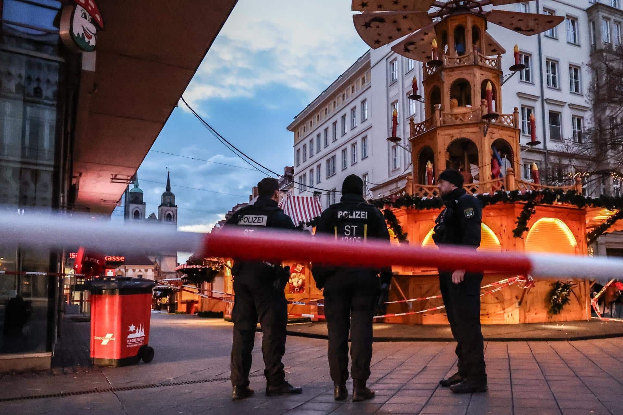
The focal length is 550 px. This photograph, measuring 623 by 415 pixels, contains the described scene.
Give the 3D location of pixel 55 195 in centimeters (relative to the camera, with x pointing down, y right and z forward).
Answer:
(-16, -354, 759)

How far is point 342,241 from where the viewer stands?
289 centimetres

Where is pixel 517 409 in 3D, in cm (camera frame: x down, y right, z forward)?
(165, 168, 447)

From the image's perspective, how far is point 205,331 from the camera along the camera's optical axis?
15008mm

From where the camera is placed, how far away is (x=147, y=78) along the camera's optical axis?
10.5m

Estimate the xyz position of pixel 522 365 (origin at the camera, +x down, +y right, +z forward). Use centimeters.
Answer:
(207, 275, 716)

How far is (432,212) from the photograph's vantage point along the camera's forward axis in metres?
15.1

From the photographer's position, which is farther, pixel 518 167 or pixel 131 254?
pixel 518 167

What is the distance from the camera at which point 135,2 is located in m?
7.74

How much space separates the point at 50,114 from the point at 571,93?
36109mm

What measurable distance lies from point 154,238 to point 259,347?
29.2 feet

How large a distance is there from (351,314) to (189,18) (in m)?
5.31

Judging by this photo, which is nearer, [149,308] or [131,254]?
[131,254]

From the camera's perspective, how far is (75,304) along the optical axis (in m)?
37.1

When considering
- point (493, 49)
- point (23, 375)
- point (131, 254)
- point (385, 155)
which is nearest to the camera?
point (131, 254)

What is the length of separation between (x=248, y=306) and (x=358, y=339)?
3.70 ft

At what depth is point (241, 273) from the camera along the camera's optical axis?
5.28 metres

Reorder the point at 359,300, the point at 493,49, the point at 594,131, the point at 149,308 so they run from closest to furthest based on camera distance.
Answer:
the point at 359,300, the point at 149,308, the point at 493,49, the point at 594,131

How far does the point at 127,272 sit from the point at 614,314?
4667cm

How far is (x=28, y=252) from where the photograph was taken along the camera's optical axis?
6957 millimetres

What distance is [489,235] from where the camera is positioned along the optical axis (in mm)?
14852

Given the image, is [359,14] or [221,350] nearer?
[221,350]

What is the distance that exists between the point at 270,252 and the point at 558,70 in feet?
127
